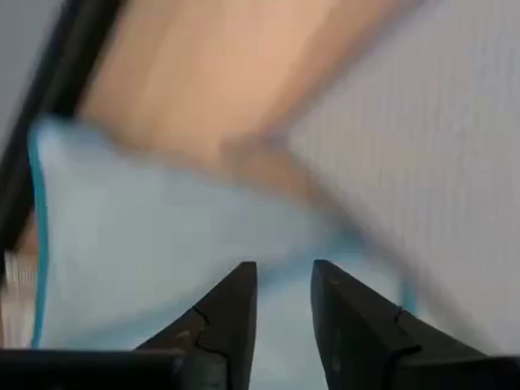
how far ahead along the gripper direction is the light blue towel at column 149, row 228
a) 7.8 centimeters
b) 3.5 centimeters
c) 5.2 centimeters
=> a)
